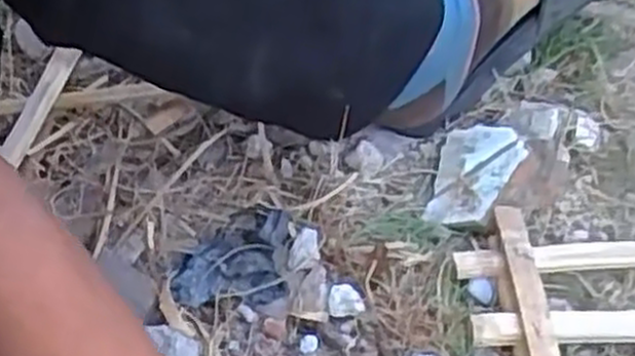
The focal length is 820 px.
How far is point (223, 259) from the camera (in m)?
0.566
